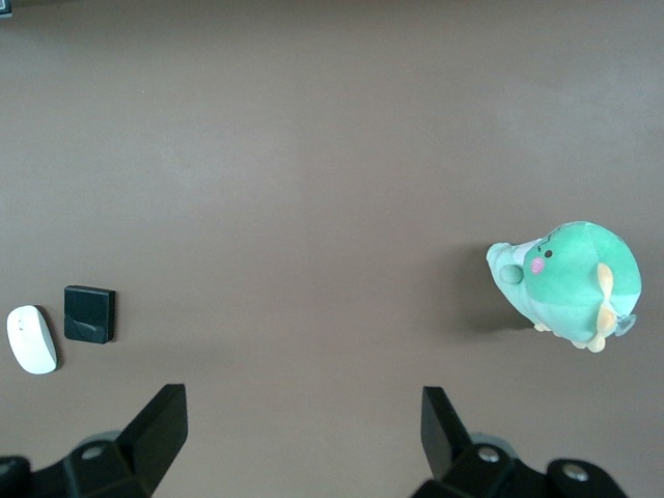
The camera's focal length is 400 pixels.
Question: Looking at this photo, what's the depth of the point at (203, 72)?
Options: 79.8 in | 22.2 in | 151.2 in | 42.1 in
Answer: 22.2 in

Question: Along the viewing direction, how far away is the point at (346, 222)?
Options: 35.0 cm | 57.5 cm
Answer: 57.5 cm

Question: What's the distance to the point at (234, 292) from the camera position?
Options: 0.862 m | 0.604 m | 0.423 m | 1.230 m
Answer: 0.604 m

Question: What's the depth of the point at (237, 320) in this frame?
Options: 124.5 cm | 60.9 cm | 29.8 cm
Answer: 60.9 cm

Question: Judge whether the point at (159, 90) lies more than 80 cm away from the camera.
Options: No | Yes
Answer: No

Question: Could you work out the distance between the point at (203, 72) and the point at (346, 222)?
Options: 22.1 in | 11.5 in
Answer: 11.5 in

